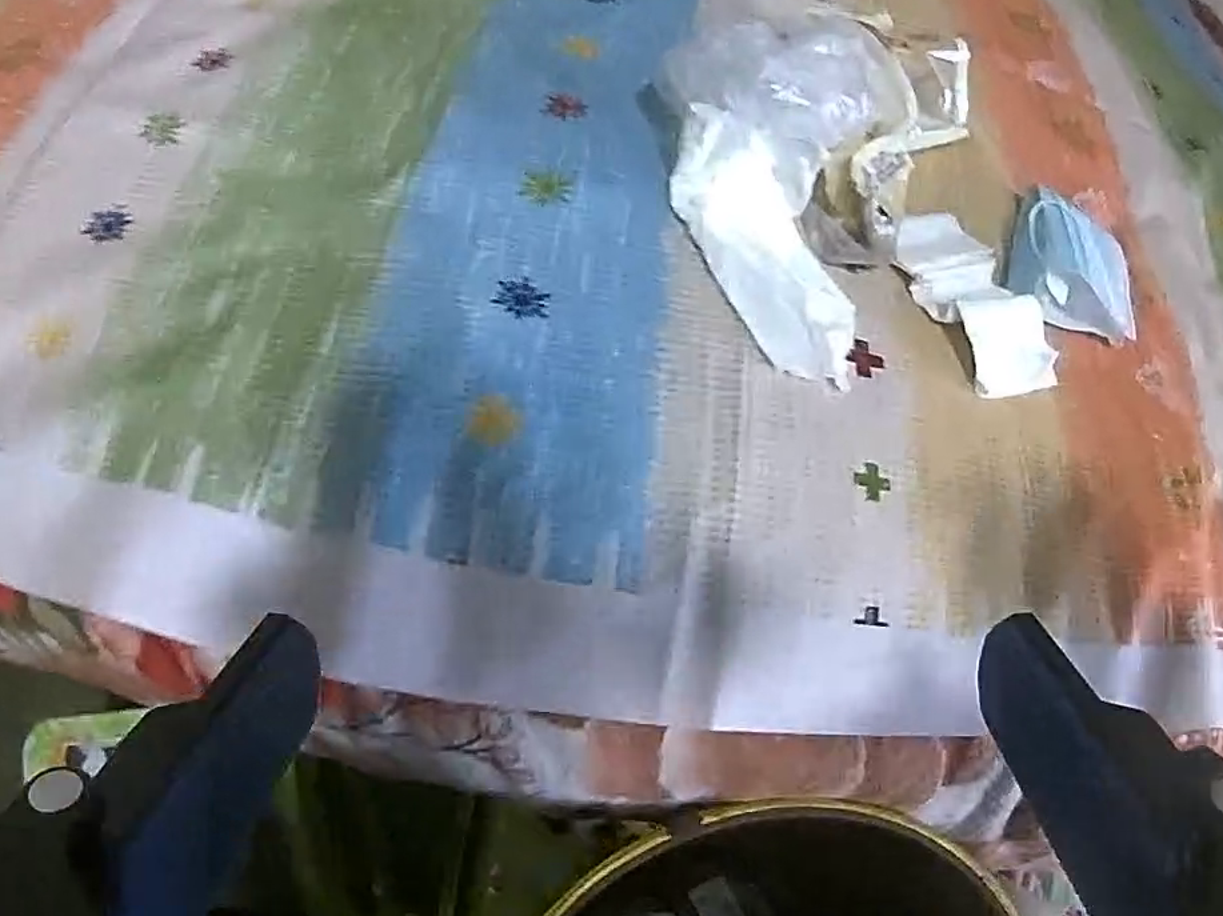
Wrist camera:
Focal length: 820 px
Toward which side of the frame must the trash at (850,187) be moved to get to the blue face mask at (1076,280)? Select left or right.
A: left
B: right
B
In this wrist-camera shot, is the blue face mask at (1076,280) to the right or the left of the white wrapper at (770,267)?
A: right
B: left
A
